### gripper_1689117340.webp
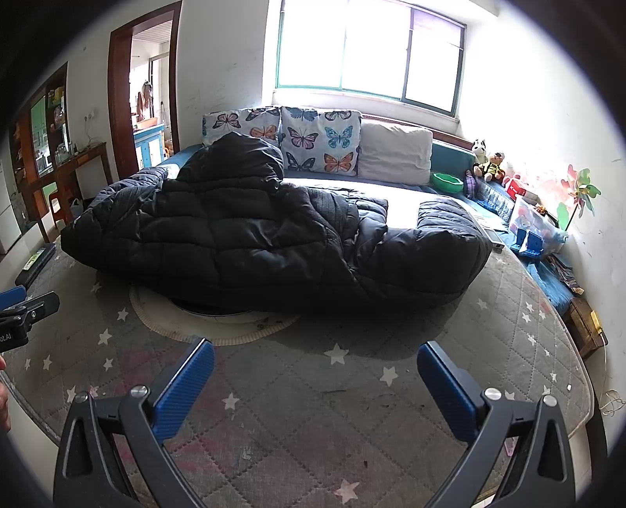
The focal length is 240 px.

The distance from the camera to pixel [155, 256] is 24 centimeters.
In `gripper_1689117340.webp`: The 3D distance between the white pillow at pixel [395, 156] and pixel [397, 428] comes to 222 centimeters.
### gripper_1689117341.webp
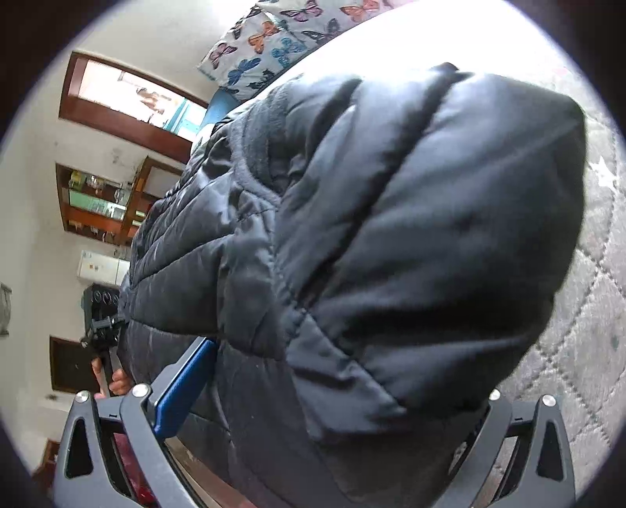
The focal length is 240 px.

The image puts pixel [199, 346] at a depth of 10 centimeters.
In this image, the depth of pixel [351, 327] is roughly 6 centimeters.
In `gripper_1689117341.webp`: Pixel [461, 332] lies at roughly 5 centimeters from the camera.
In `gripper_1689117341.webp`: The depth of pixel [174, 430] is 6 centimeters.
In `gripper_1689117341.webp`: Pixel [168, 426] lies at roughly 6 centimeters from the camera.
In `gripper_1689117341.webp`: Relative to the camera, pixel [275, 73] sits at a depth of 138 centimeters.
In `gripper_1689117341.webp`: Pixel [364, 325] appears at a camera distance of 6 centimeters.
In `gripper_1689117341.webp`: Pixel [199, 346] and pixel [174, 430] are 5 centimeters apart.
